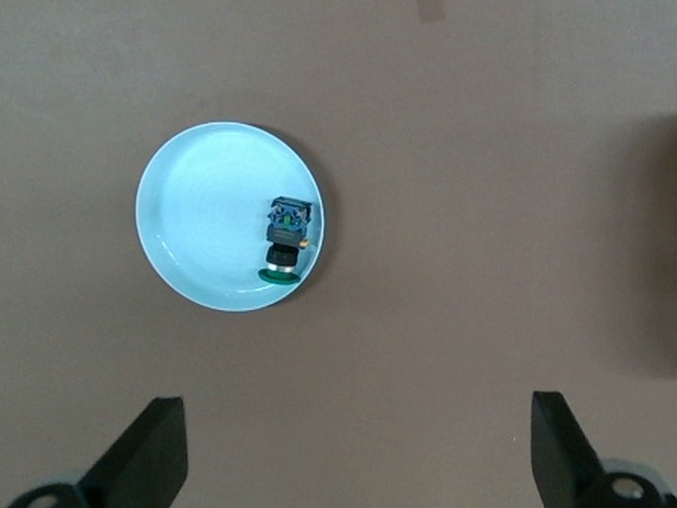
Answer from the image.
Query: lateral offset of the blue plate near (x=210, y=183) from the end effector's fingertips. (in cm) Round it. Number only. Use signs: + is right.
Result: -17
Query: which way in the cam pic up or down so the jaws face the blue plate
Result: up
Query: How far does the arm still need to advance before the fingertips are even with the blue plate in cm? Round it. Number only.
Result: 41
